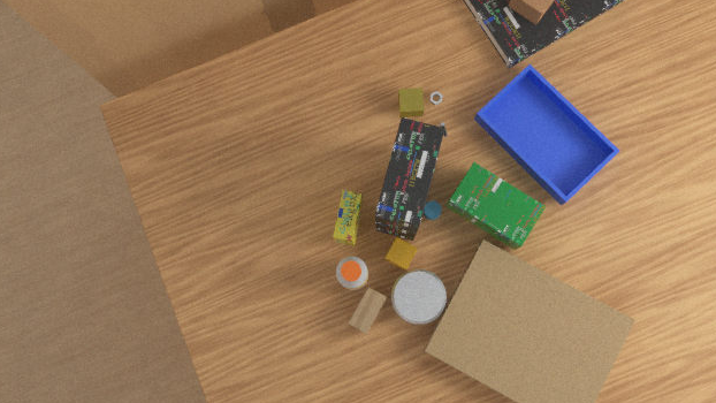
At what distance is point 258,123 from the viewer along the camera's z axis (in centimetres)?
136.0

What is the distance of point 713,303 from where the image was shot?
1.301 m

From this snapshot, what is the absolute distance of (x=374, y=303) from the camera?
50.29 inches

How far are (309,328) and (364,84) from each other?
16.15 inches

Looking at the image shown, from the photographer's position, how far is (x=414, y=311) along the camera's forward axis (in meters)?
1.275

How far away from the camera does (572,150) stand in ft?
4.388

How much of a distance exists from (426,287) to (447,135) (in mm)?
252

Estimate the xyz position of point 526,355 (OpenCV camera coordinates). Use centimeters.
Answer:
(25.4, 23.2, 126.1)

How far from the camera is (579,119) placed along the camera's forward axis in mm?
1315

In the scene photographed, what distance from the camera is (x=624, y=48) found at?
4.470 ft

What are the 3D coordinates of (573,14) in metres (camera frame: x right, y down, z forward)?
(0.351, -0.305, 1.343)

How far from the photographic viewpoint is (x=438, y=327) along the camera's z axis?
1270 millimetres

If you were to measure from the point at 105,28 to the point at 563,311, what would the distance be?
846mm

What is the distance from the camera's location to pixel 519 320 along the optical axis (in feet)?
4.161

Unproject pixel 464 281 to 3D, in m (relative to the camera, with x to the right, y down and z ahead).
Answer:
(0.164, 0.123, 1.279)
